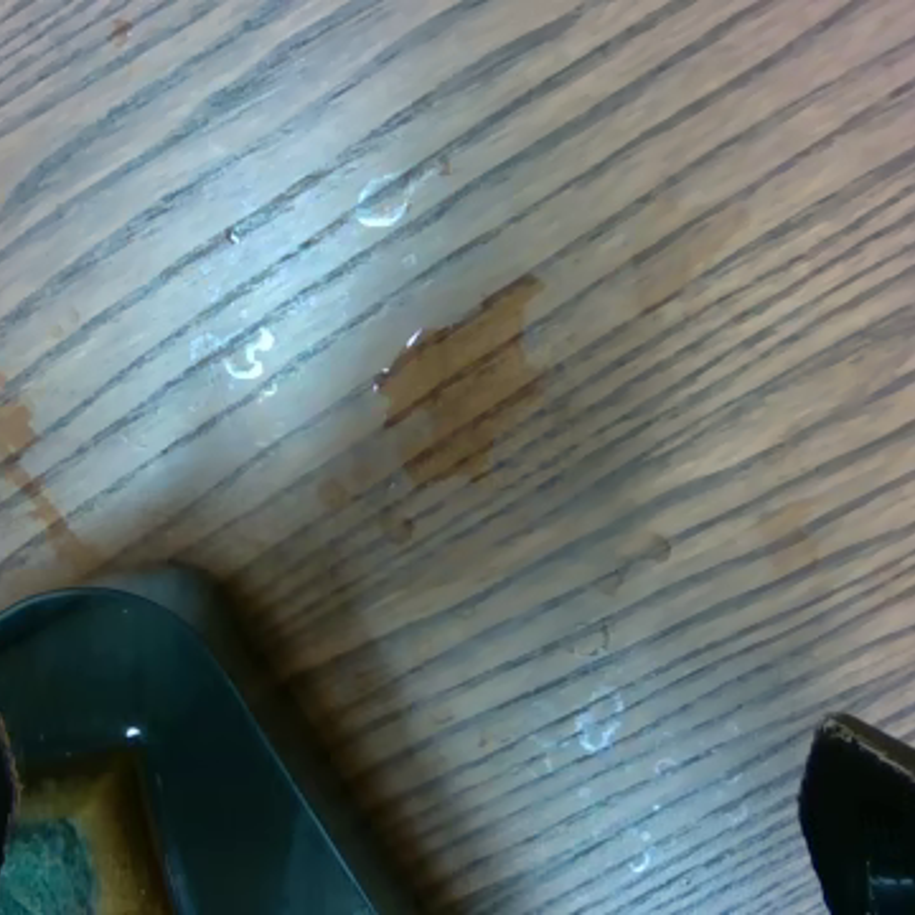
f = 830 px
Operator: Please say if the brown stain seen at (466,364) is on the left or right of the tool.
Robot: right
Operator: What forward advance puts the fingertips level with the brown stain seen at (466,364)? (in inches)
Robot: 3.6
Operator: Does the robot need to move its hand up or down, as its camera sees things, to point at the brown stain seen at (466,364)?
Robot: up
